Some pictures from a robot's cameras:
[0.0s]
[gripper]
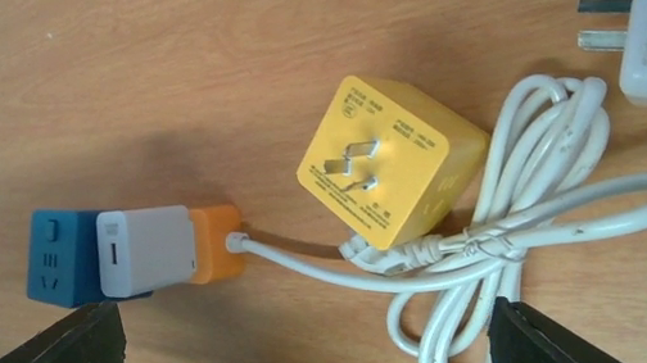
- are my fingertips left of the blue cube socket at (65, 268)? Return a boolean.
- False
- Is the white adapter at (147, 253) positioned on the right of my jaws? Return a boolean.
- False
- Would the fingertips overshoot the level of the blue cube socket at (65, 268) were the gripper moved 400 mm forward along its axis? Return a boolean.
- True
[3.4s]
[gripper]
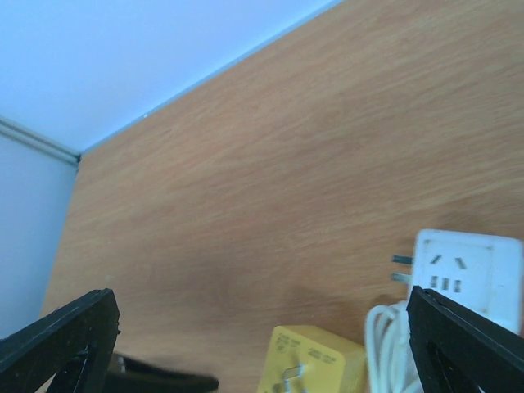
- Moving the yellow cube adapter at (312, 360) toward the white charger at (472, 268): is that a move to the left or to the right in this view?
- Right.
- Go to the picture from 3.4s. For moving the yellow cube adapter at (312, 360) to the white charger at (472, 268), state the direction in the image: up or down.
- Up.
